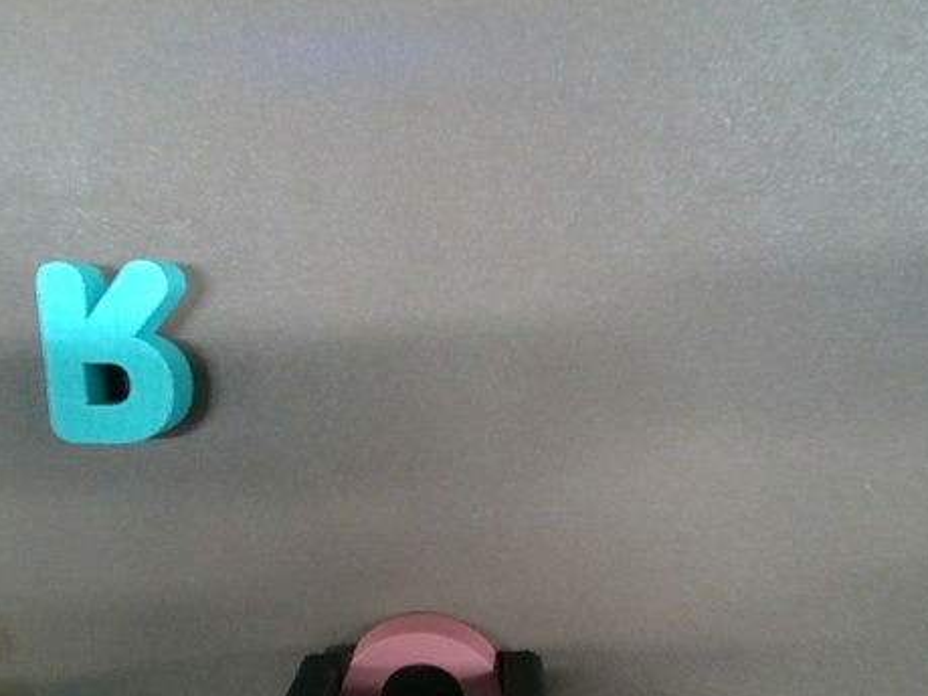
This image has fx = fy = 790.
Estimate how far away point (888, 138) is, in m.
0.13
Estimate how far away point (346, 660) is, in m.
0.16
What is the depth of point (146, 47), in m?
0.14
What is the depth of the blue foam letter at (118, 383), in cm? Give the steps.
Real span ≈ 2.9 cm
Edges: (110, 283), (123, 442)
Span in the image = sqrt((123 - 110)^2 + (442 - 283)^2) = 160 px
Depth = focal length * real span / span in the image = 790 * 2.9 / 160 = 14.3 cm
